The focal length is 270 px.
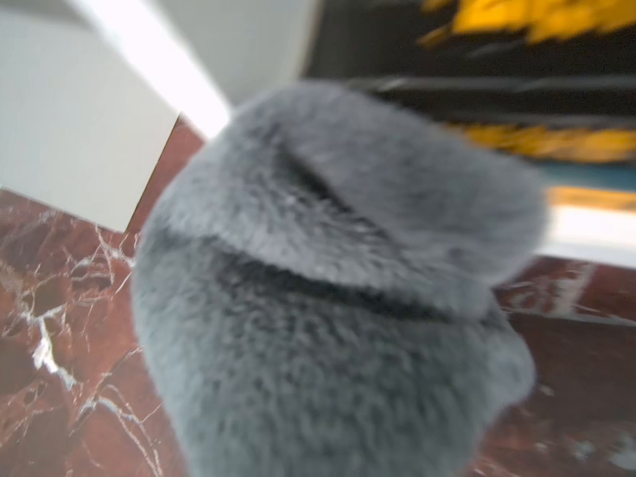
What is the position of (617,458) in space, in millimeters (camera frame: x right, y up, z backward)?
(147, -100, -127)

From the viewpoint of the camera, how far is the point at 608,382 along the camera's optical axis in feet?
0.448

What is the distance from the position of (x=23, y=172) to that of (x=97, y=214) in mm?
57

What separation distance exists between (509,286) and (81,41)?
373mm

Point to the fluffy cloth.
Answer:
(322, 289)

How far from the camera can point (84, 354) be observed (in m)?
0.244

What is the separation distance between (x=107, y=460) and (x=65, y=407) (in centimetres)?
6.4

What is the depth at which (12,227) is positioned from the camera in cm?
33.8

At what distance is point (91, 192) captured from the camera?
0.826 feet

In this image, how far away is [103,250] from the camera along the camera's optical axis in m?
0.279

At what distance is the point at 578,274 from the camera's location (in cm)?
15.4

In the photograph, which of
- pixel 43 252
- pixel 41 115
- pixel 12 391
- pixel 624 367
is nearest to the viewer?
pixel 624 367

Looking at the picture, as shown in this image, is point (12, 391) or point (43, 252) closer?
point (12, 391)

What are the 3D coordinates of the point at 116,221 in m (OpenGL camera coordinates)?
(-0.200, 0.016, -0.273)

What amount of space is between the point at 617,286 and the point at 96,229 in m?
0.433

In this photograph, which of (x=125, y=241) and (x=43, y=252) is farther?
(x=43, y=252)

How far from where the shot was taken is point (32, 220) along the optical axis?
0.331 m

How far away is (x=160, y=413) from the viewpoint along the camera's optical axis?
20.4 centimetres
